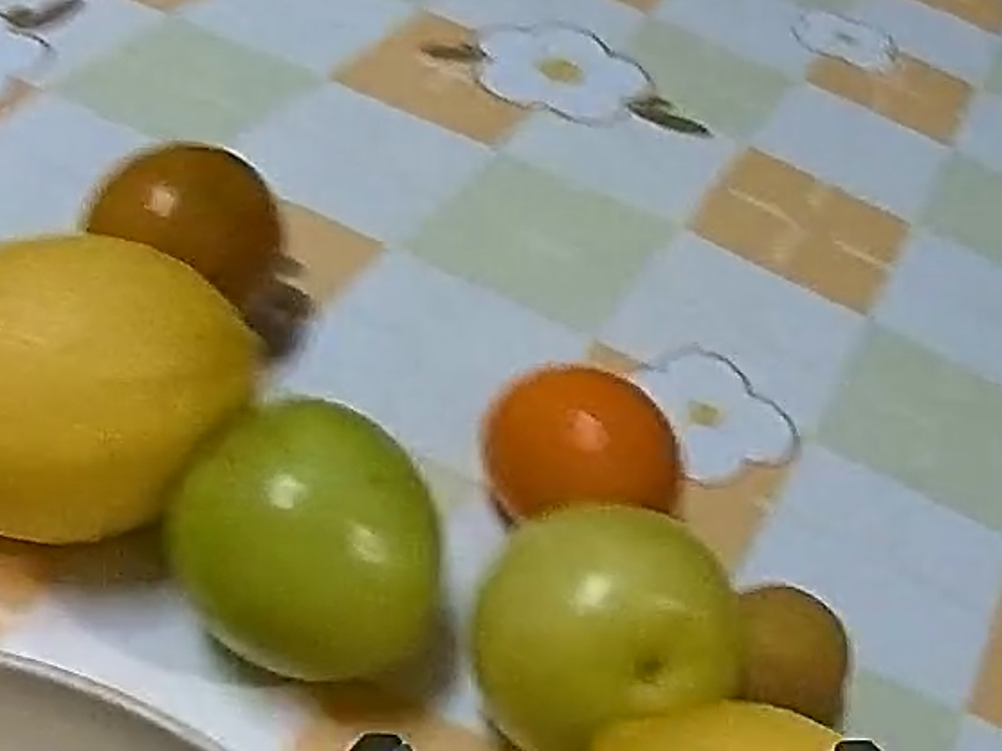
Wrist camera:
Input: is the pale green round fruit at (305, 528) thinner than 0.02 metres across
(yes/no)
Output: No.
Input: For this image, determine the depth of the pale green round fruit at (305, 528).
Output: 8.4 inches.
